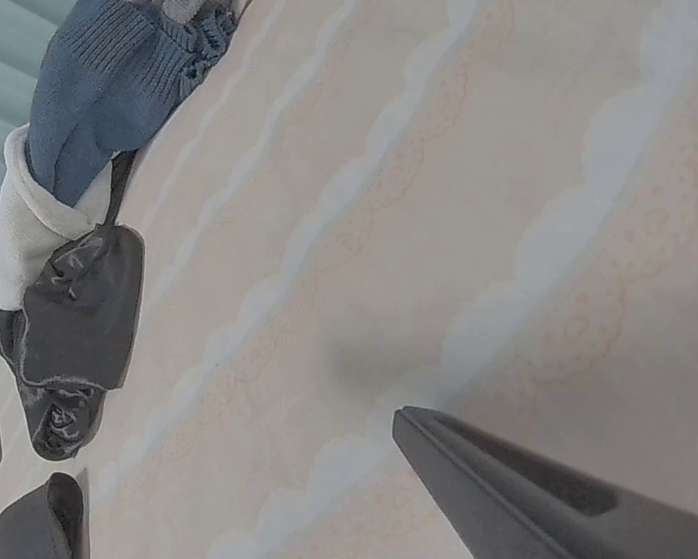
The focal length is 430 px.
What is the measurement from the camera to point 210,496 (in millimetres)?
158

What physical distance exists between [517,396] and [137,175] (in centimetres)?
33.9

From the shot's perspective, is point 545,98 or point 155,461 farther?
point 155,461

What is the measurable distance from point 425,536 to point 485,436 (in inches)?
1.53

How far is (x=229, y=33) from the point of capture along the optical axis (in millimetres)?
293

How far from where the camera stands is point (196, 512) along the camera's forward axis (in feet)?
0.520

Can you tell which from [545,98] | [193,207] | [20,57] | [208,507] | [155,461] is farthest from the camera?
[20,57]

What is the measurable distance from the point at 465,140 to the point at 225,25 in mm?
246

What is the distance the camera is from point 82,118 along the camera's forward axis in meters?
0.280

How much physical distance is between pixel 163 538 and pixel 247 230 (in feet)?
0.475

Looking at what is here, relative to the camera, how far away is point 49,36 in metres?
1.043

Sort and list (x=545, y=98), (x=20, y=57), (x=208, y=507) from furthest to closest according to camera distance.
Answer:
(x=20, y=57) > (x=208, y=507) > (x=545, y=98)

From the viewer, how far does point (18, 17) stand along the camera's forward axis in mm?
948

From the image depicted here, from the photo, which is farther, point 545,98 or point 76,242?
point 76,242

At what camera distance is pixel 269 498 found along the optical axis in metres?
0.140

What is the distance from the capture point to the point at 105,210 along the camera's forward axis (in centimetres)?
33.8

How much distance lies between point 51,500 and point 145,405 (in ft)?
0.312

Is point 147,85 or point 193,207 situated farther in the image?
point 147,85

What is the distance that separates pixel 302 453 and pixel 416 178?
95mm

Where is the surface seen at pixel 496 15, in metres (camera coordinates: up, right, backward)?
(0.085, 0.056, -0.136)

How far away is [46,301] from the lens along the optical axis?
250 millimetres

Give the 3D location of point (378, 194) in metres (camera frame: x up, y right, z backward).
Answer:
(0.029, 0.011, -0.153)

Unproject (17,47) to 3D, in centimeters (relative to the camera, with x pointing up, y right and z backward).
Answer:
(76.9, -105.5, -100.2)
